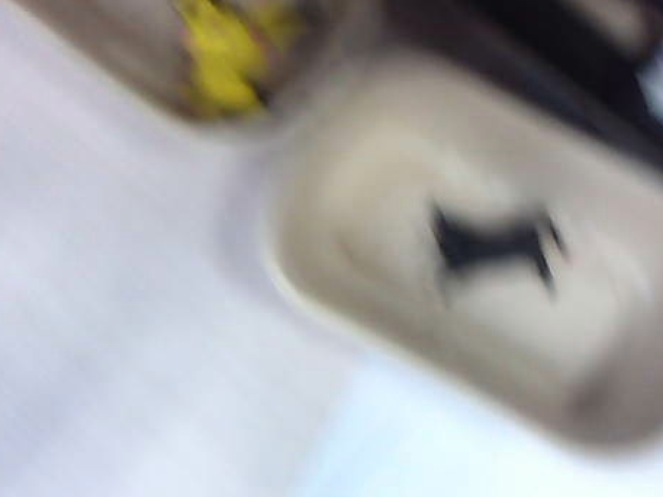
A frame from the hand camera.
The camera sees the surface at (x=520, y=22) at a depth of 0.274 meters.
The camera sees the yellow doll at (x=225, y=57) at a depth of 0.288 meters.
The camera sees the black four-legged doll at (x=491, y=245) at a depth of 0.288 meters.
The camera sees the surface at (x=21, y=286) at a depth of 0.298 meters.
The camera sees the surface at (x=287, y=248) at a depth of 0.262 meters.
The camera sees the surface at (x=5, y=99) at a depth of 0.311 meters.
